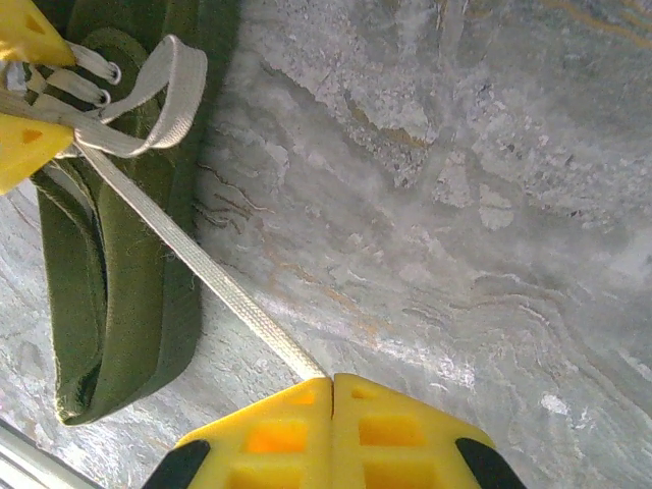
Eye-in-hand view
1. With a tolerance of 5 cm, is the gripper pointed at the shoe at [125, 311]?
No.
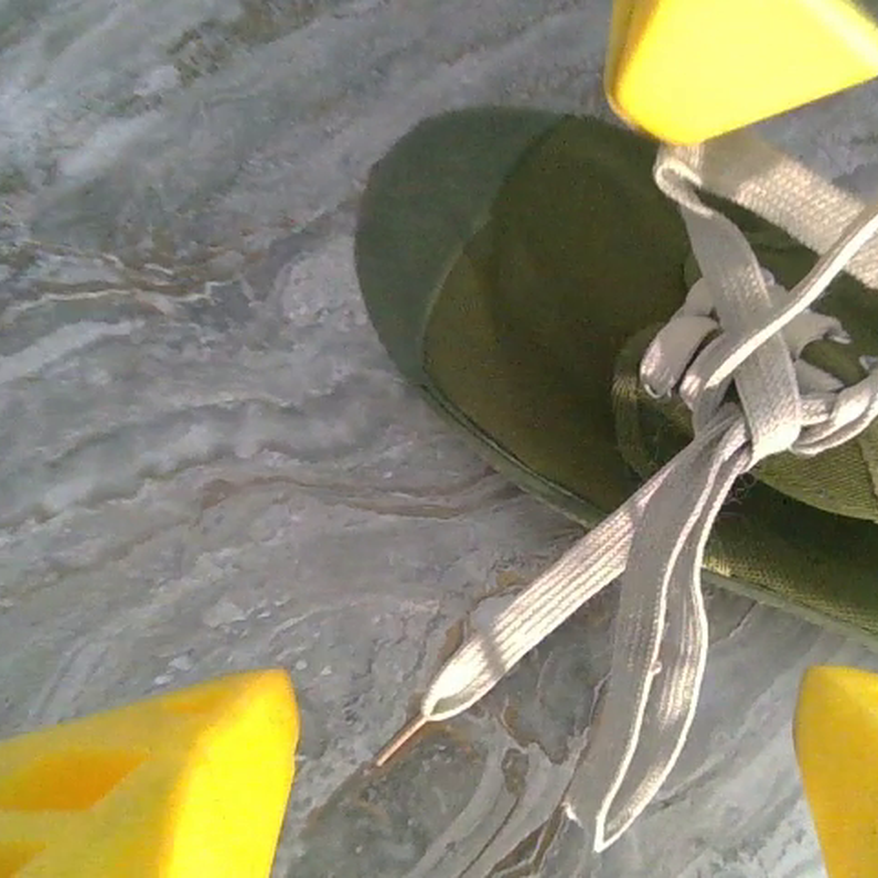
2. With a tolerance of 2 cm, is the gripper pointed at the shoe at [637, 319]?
No.
